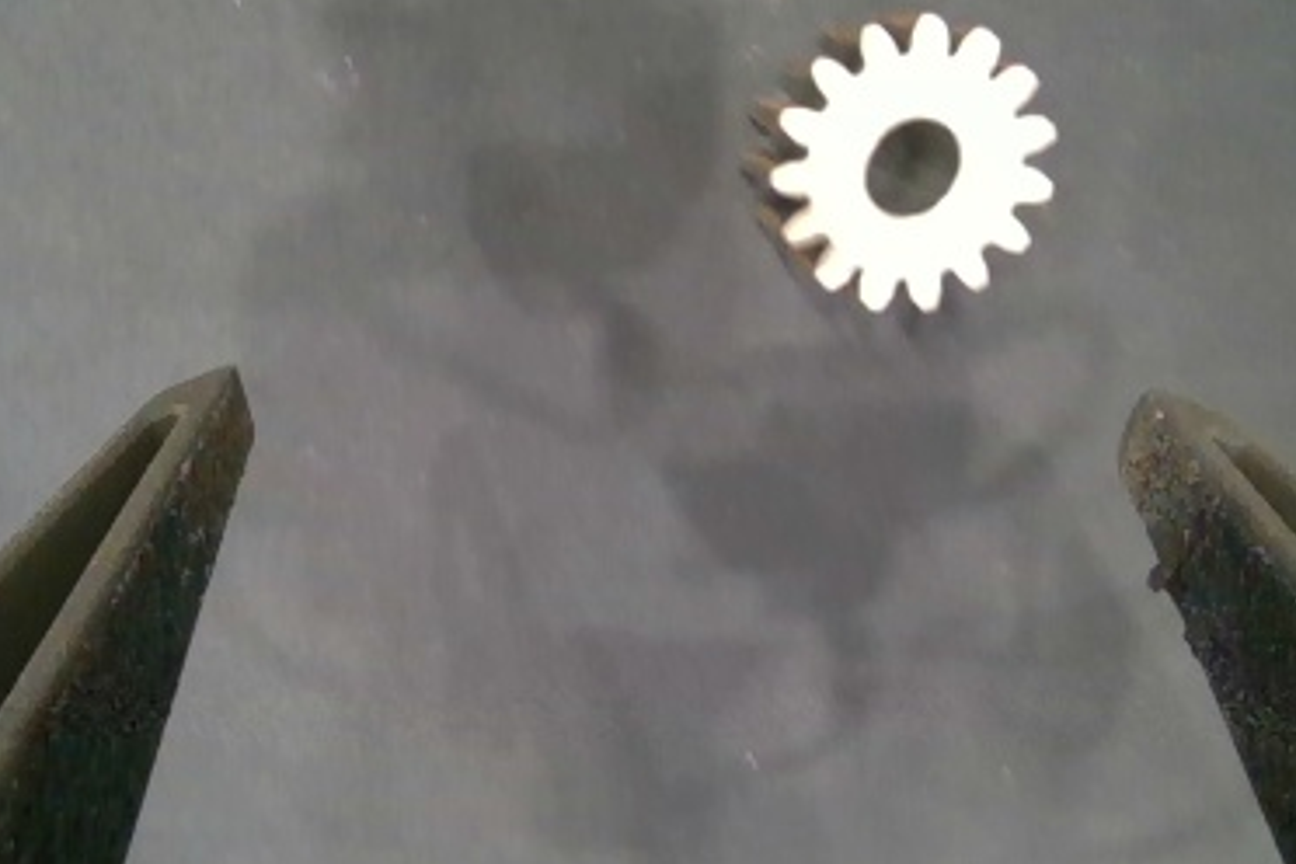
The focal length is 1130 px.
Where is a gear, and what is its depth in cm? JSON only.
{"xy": [897, 175], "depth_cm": 17.5}
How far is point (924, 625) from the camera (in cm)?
22.6
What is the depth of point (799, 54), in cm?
18.3
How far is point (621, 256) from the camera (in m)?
0.19
